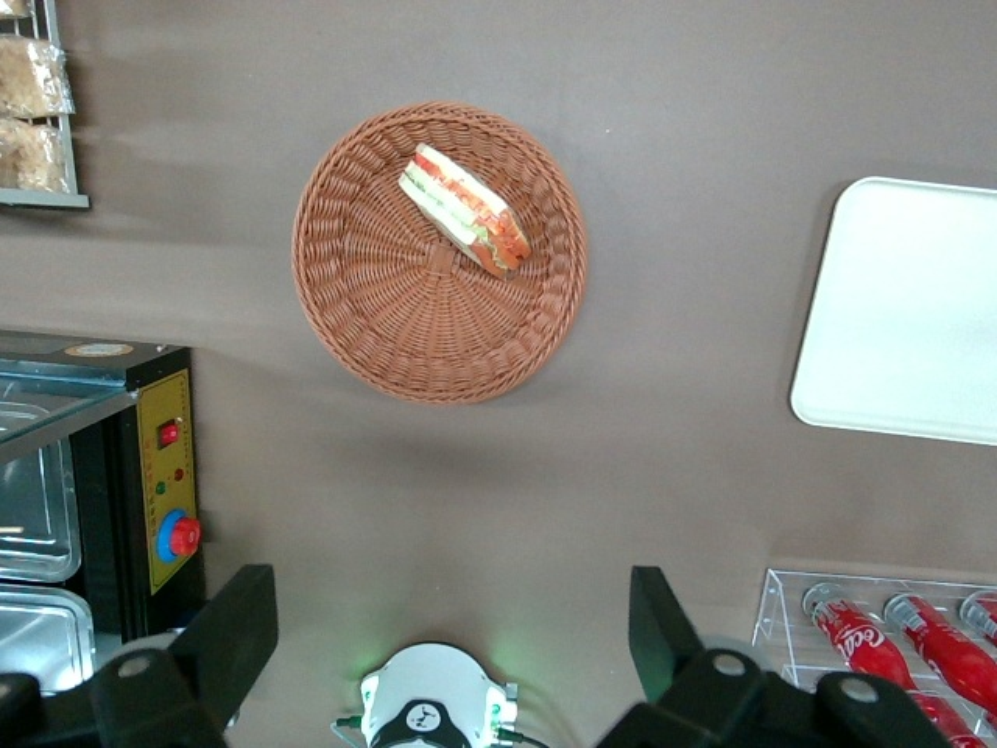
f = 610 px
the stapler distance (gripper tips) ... can't see any stapler
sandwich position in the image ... (465, 209)
